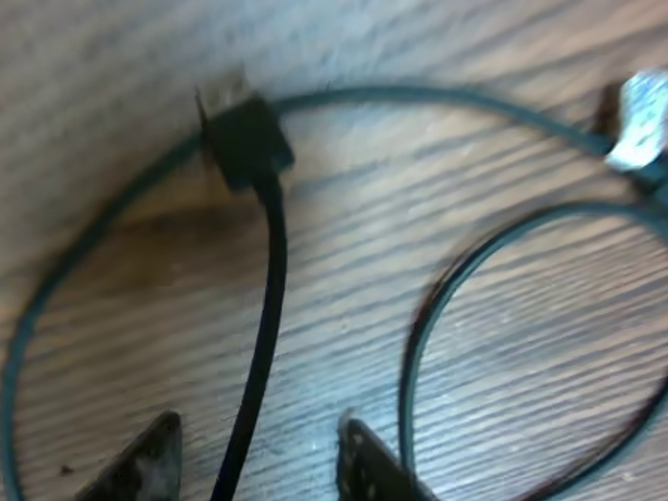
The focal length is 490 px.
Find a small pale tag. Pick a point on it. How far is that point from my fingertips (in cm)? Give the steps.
Where the fingertips would meet: at (262, 441), depth ≈ 9.5 cm
Small pale tag: at (647, 91), depth ≈ 11.0 cm
Ahead = object depth − fingertip depth = 11.0 − 9.5 = 1.5 cm
Right of the fingertips ≈ 8.9 cm
Down from the fingertips ≈ -7.5 cm
Straight-line distance = √(ahead² + right² + down²) = √(1.5² + 8.9² + (-7.5)²) = 11.7 cm
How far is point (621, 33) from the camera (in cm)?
11.5
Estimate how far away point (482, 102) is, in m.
0.12
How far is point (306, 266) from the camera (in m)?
0.13
